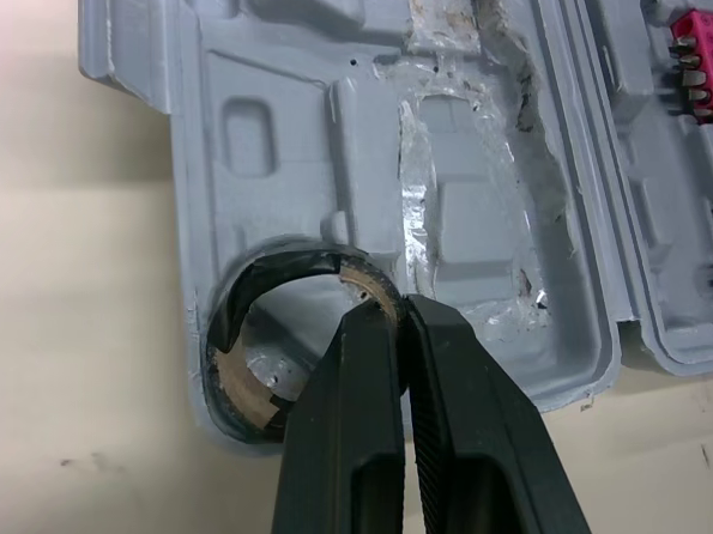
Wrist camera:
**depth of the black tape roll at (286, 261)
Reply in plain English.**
Looking through the camera, the black tape roll at (286, 261) is about 3.7 inches away.

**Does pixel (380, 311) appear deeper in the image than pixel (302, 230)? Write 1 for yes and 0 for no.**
0

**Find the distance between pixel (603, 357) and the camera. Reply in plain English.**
The picture puts pixel (603, 357) at a depth of 5.3 inches.

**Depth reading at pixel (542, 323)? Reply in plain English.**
The z-distance from the camera to pixel (542, 323) is 5.9 inches.

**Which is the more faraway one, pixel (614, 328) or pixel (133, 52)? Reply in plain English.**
When pixel (614, 328) and pixel (133, 52) are compared by camera distance, the farther is pixel (614, 328).

